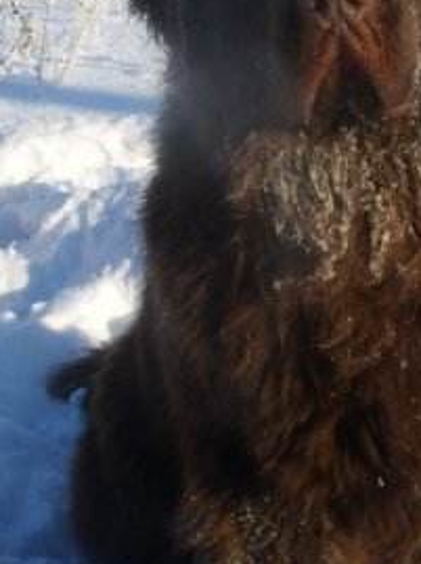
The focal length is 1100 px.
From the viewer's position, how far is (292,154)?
6.65 ft

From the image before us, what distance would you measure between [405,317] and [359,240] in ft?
0.57

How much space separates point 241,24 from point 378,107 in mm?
311

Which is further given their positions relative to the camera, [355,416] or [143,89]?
[143,89]

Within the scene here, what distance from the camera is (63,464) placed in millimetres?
3205

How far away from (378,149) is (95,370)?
1.45 meters

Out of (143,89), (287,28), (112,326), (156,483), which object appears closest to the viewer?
(287,28)

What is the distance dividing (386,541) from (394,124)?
2.65ft

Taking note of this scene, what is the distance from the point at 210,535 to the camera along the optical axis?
2196 millimetres

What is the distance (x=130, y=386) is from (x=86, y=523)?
363 millimetres

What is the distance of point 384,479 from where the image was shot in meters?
2.05

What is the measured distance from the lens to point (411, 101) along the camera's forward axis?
1968 millimetres

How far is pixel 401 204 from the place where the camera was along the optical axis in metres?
2.08

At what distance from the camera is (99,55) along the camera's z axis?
7610 millimetres

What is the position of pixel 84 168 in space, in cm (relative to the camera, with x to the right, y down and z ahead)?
(-57, -52, 510)

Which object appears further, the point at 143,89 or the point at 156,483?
the point at 143,89

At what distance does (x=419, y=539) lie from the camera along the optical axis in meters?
2.20

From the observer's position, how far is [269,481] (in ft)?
6.81

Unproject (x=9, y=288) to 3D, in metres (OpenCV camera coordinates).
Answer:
(-0.74, 0.02, 4.15)

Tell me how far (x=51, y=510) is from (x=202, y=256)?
1.18 meters

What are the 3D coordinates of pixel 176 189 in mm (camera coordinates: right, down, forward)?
(-67, -187, 2234)

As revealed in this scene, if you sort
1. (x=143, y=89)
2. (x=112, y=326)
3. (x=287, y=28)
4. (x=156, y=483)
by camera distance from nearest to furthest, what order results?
(x=287, y=28) → (x=156, y=483) → (x=112, y=326) → (x=143, y=89)

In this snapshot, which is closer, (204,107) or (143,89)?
(204,107)
